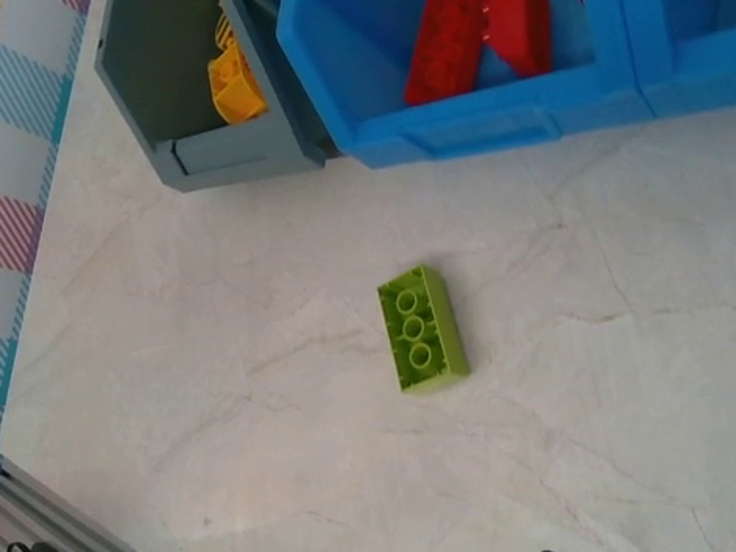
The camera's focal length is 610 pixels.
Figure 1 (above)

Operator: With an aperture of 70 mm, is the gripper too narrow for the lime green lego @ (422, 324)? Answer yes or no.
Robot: no
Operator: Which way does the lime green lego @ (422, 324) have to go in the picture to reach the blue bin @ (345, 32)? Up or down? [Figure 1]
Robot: up
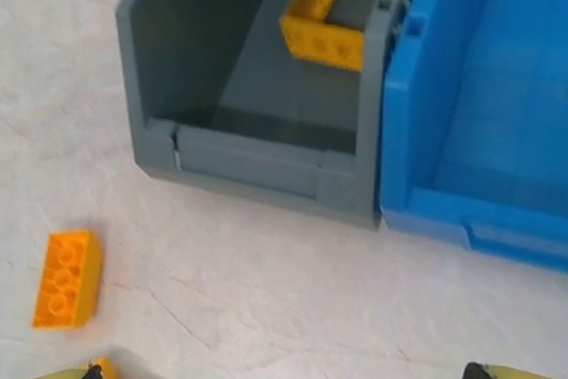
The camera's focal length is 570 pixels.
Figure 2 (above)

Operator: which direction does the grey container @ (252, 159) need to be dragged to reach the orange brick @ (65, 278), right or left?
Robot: left
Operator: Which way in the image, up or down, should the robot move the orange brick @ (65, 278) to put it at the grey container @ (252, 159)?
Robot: up
